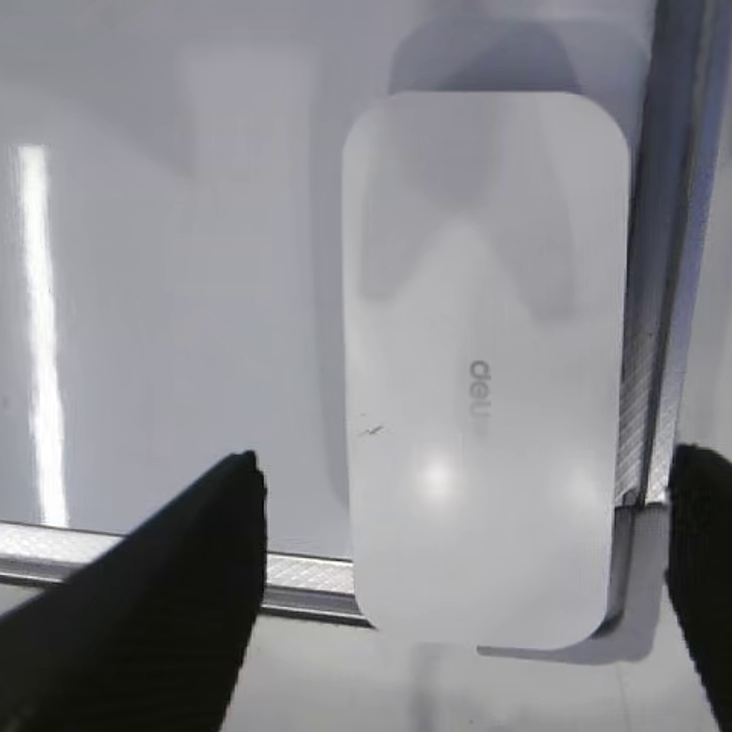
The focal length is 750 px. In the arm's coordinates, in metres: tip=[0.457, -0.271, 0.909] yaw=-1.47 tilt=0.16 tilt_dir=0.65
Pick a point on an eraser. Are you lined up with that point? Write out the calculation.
Eraser: pixel (482, 366)
Where the gripper would land: (478, 376)
Gap right in the picture ≈ 0.001 m
Gap up in the picture ≈ 0.003 m
Picture right, in the arm's axes = (cos(yaw), sin(yaw)) = (cos(-1.47), sin(-1.47)) = (0.101, -0.995)
Picture up, in the arm's axes = (-sin(yaw), cos(yaw)) = (0.995, 0.101)
Move = gap right × picture right + gap up × picture up = 0.001 × (0.101, -0.995) + 0.003 × (0.995, 0.101) = (0.003, -0.001) m
Goal = tip + move = (0.457, -0.271) + (0.003, -0.001) = (0.460, -0.272) m
Distance to move = √(0.003² + (-0.001)²) = 0.003 m
Lined up (within 0.02 m)? 0.003 < 0.02, so yes
